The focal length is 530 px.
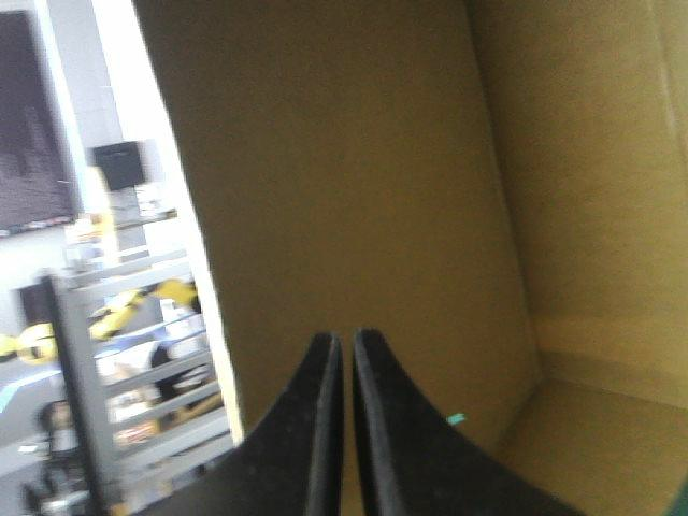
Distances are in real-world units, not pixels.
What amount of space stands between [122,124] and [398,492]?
4369mm

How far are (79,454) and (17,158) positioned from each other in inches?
125.31

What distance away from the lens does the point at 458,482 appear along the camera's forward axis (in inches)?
2.51

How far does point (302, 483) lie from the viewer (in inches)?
2.54

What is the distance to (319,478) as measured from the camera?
67 mm

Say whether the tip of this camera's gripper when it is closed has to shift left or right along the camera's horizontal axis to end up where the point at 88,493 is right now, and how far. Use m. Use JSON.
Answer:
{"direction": "left", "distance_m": 0.709}

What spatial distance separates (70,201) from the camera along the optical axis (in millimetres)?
4155

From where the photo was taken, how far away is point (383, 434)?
7.7cm

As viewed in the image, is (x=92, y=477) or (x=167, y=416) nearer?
(x=92, y=477)

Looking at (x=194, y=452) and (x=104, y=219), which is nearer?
(x=194, y=452)

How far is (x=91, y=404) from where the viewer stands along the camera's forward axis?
153.7 cm

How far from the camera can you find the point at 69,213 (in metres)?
4.157

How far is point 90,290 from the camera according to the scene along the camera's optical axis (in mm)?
1569

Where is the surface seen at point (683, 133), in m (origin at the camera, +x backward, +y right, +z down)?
(-0.215, 0.138, -0.039)

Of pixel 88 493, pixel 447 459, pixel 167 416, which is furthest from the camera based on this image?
pixel 167 416

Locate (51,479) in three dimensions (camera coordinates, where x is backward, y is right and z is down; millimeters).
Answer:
(-1802, -969, 836)

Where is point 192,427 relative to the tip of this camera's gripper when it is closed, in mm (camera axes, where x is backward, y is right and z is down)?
(-1624, -479, 607)

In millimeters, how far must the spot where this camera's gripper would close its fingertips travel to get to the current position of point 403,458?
50

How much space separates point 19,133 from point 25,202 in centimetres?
50.9

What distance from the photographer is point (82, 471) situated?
150.8 cm

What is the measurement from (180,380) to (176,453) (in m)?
0.550

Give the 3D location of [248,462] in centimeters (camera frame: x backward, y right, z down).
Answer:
(-7.0, -1.2, 3.0)

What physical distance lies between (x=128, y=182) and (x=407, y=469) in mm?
4074

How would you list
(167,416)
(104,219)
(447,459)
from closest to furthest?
(447,459) → (167,416) → (104,219)

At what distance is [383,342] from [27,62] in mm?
4514

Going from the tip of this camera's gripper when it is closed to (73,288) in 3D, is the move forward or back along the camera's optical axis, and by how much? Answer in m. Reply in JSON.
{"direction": "forward", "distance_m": 1.432}

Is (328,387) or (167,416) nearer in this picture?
(328,387)
